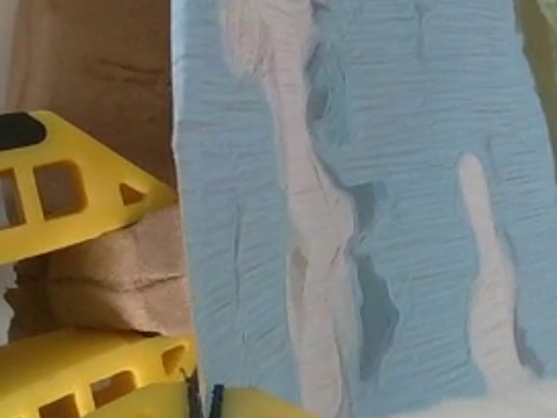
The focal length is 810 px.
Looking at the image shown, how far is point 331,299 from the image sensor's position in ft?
0.402

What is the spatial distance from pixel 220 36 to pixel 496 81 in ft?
0.257

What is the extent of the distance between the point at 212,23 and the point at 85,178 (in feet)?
0.193

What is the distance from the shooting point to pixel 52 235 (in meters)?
0.146

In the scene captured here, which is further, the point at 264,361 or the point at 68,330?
the point at 68,330

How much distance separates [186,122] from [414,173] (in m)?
0.057

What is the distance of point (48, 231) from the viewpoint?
0.477 ft

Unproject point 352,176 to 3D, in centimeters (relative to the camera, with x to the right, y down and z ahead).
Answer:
(1.1, -0.5, 12.9)

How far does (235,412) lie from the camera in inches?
3.36

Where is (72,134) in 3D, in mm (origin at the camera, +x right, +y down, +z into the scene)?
(-39, -14, 151)

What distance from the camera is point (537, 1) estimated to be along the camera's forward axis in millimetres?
179

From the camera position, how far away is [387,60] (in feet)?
0.452

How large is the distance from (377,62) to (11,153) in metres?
0.066

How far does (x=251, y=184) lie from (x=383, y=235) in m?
0.034

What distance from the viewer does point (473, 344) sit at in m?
0.152

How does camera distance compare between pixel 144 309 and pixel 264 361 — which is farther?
pixel 144 309

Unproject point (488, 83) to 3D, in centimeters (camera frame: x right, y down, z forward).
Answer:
(4.1, -2.5, 16.2)

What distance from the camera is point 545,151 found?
0.586ft

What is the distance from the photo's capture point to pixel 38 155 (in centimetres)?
14.5

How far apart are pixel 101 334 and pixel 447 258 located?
67 millimetres
